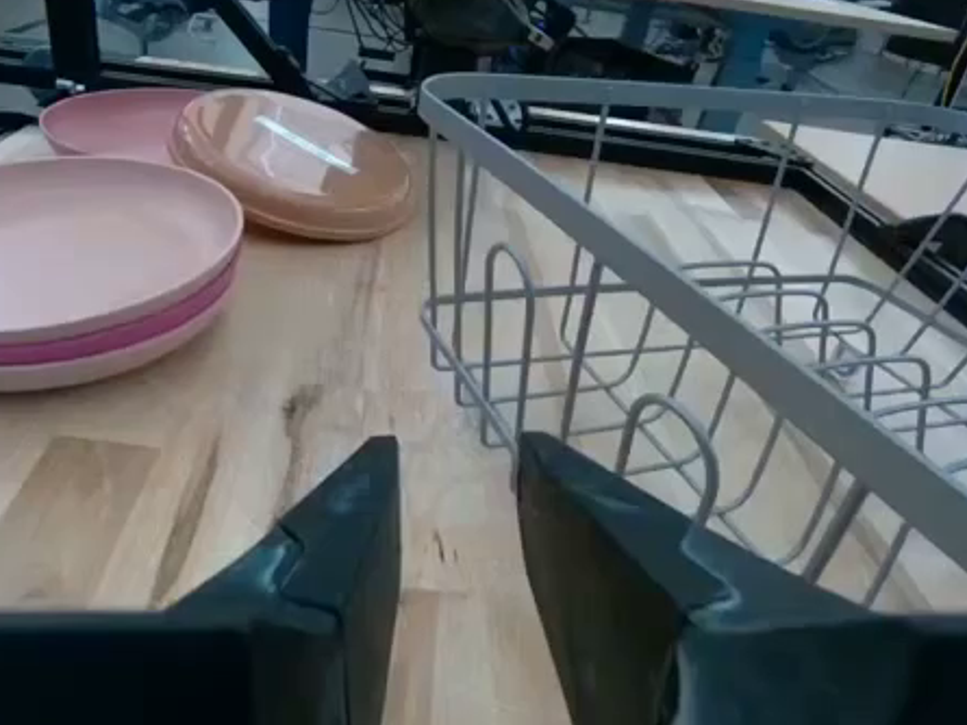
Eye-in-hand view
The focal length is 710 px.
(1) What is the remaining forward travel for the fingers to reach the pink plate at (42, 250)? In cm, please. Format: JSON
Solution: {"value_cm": 28.1}
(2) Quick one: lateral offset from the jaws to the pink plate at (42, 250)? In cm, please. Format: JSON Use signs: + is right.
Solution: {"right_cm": -19.7}
